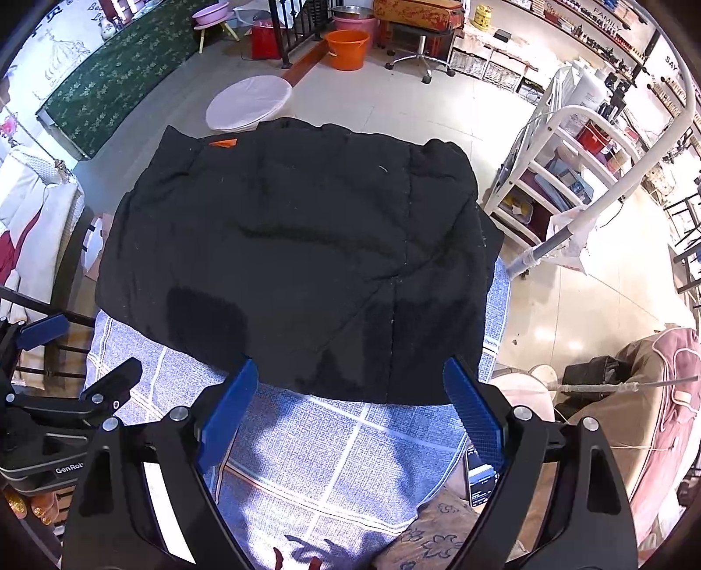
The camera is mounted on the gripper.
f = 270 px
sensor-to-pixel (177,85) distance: 1296 millimetres
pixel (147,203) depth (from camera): 231 millimetres
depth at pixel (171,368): 311 millimetres
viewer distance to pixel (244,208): 206 millimetres
